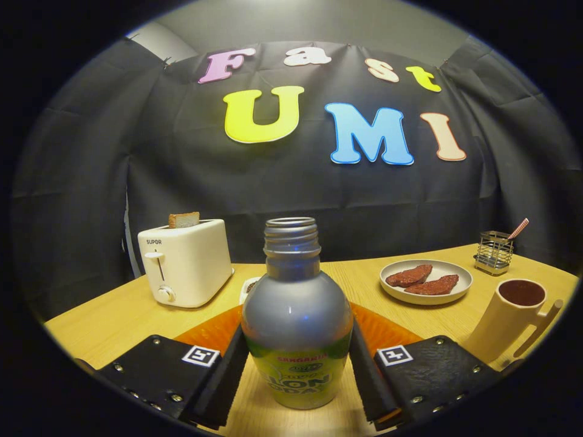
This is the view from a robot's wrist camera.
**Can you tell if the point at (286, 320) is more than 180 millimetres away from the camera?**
No.

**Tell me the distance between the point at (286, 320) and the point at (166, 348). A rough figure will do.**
Approx. 64 millimetres.

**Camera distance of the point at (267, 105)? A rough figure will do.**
Approx. 621 millimetres.

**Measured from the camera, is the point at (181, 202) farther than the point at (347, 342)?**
Yes.

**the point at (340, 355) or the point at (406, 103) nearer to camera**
The point at (340, 355).

